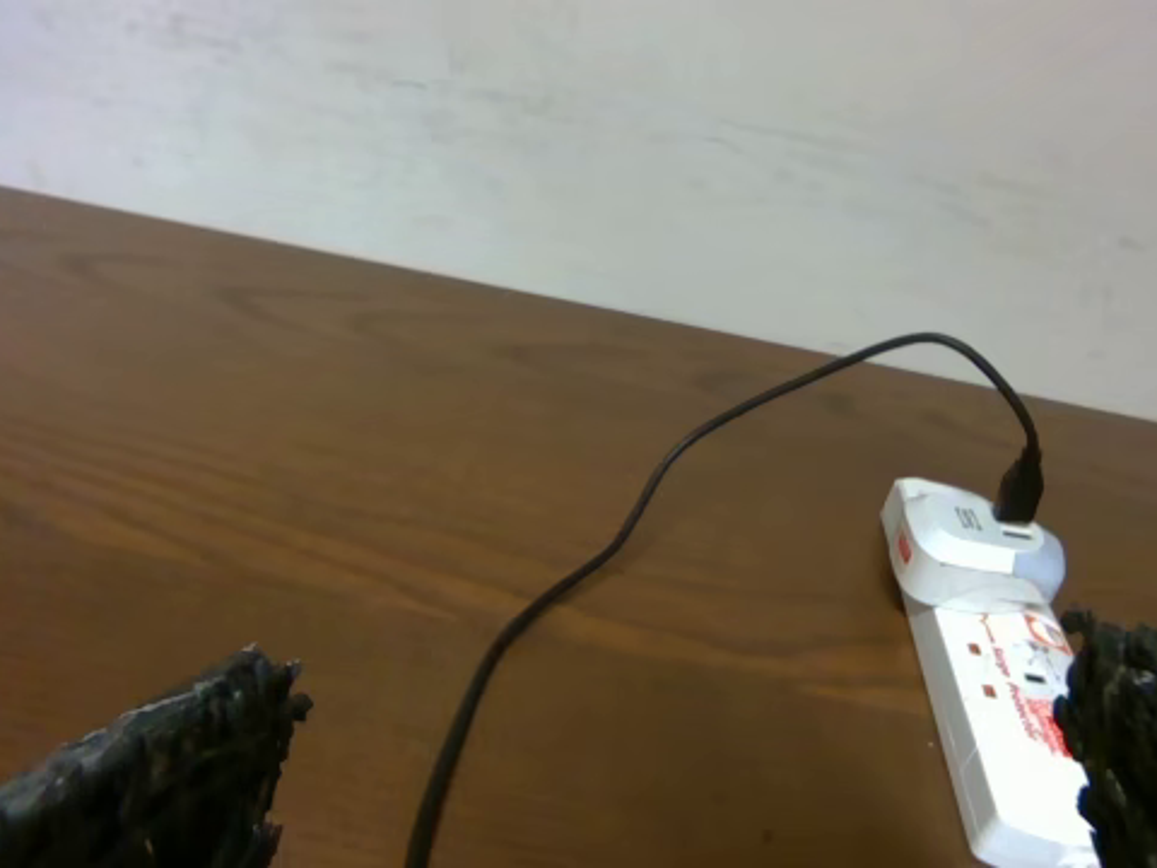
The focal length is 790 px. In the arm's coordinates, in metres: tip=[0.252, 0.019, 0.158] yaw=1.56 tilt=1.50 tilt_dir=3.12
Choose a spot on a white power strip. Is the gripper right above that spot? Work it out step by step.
White power strip: pixel (977, 565)
Where the gripper would land: below the picture
Error right in the picture ~ 0.152 m
Error up in the picture ~ 0.195 m
Picture right, in the arm's axes = (cos(yaw), sin(yaw)) = (cos(1.56), sin(1.56)) = (0.011, 1.000)
Picture up, in the arm's axes = (-sin(yaw), cos(yaw)) = (-1.000, 0.011)
Move = error right * picture right + error up * picture up = 0.152 * (0.011, 1.000) + 0.195 * (-1.000, 0.011) = (-0.193, 0.154) m
New position = tip + move = (0.252, 0.019) + (-0.193, 0.154) = (0.059, 0.173) m
Distance to move = sqrt((-0.193)**2 + 0.154**2) = 0.247 m
Lined up (within 0.02 m)? 0.247 >= 0.02, so no
